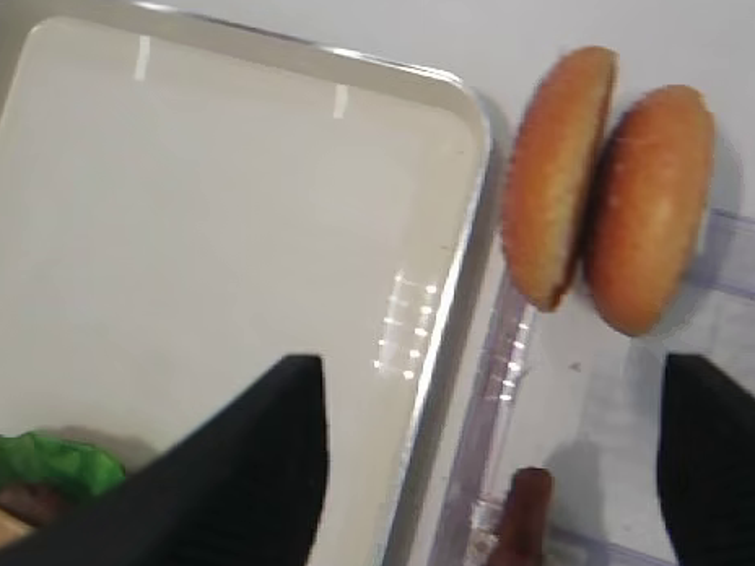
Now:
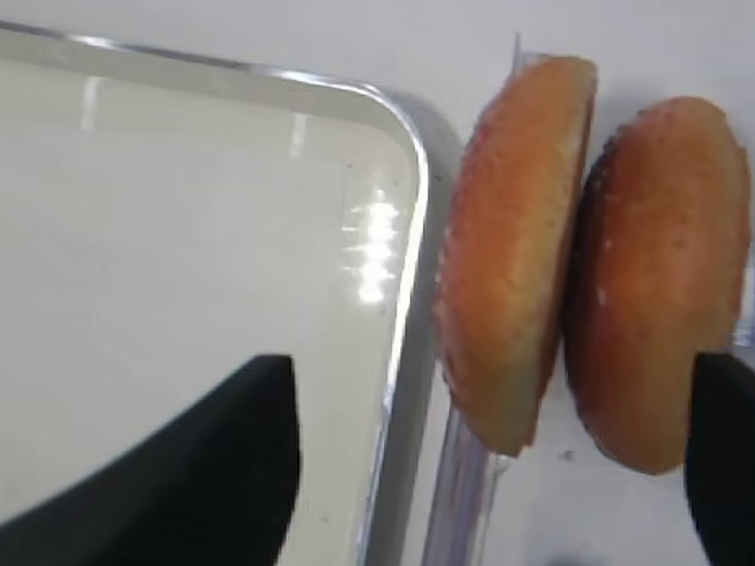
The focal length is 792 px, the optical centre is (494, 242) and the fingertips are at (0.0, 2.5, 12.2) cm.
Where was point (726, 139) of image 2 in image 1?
[701, 109]
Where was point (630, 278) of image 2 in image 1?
[633, 187]
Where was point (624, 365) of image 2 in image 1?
[625, 242]
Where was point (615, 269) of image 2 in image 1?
[624, 182]
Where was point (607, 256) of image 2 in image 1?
[619, 175]
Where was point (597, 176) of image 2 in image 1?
[614, 131]
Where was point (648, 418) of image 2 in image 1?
[639, 287]
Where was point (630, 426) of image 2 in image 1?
[626, 297]
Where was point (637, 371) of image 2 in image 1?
[633, 246]
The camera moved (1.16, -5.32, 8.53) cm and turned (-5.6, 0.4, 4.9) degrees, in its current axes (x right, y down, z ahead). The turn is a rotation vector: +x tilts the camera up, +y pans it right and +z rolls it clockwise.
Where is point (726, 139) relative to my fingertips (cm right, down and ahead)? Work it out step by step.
Match in image 1: (701, 109)
Lens distortion: small
Without the rotation = (701, 109) rotated by (5.6, -0.4, -4.9) degrees = (684, 11)
Parallax in y = 11 - 139 = -128 px
Pixels from centre = 11 - 242 = -231 px
Depth = (focal length * move down - pixels from centre * move ahead) / parallax = (792 * (-5.32) - (-231) * 8.53) / (-128) = (-4213.44 - (-1970.43)) / (-128) = -2243.01 / (-128) = 17.5 cm
Right of the camera = (x - centre x) * depth / focal length = (726 - 494) * 17.5 / 792 = 5.1 cm
Down from the camera = (y - centre y) * depth / focal length = (139 - 242) * 17.5 / 792 = -2.3 cm
From the fingertips = (right, down, depth) - fingertips = (5.1, -2.3, 17.5) - (0.0, 2.5, 12.2) = (5.1, -4.8, 5.3) cm
Between the fingers? no
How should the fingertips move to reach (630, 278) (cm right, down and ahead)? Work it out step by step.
Match in image 1: (633, 187)
Lens distortion: small
Without the rotation = (633, 187) rotated by (5.6, -0.4, -4.9) degrees = (620, 97)
Parallax in y = 97 - 278 = -181 px
Pixels from centre = 97 - 242 = -145 px
Depth = (focal length * move down - pixels from centre * move ahead) / parallax = (792 * (-5.32) - (-145) * 8.53) / (-181) = (-4213.44 - (-1236.85)) / (-181) = -2976.59 / (-181) = 16.4 cm
Right of the camera = (x - centre x) * depth / focal length = (630 - 494) * 16.4 / 792 = 2.8 cm
Down from the camera = (y - centre y) * depth / focal length = (278 - 242) * 16.4 / 792 = 0.7 cm
From the fingertips = (right, down, depth) - fingertips = (2.8, 0.7, 16.4) - (0.0, 2.5, 12.2) = (2.8, -1.8, 4.2) cm
Between the fingers? no
